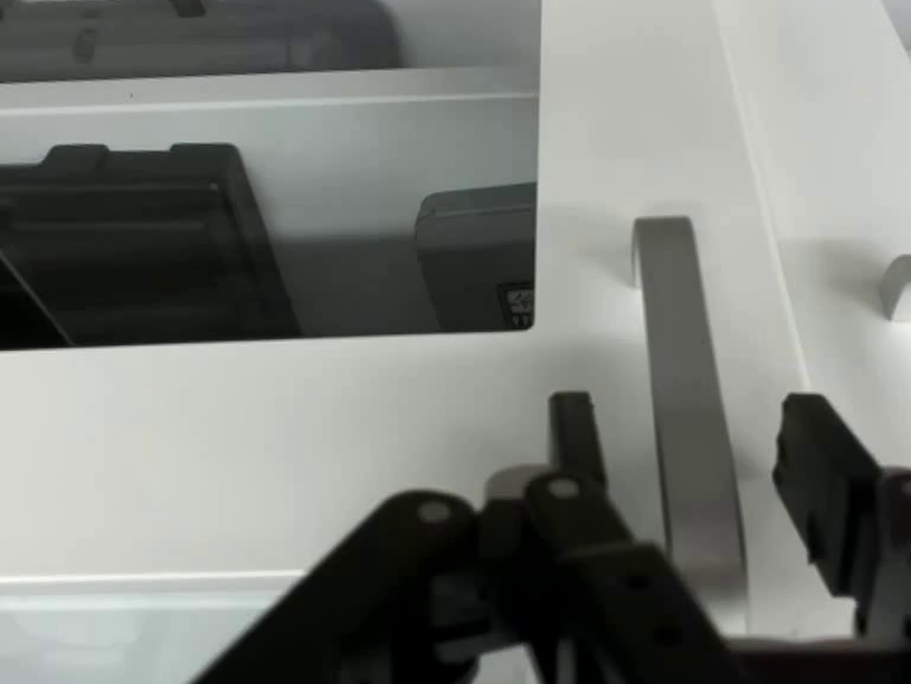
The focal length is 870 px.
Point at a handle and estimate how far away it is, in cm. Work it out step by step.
Location: (697, 466)
Edge pixels: (655, 429), (725, 421)
Span in pixels = sqrt((725 - 655)**2 + (429 - 421)**2) = 70 px
True span ~ 1.4 cm
Distance from the camera = focal length * true span / span in pixels = 870 * 1.4 / 70 = 17.4 cm
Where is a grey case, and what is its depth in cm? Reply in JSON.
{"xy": [475, 223], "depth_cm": 43.3}
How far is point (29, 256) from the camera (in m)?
0.419
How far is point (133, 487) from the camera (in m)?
0.194
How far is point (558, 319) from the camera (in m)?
0.220
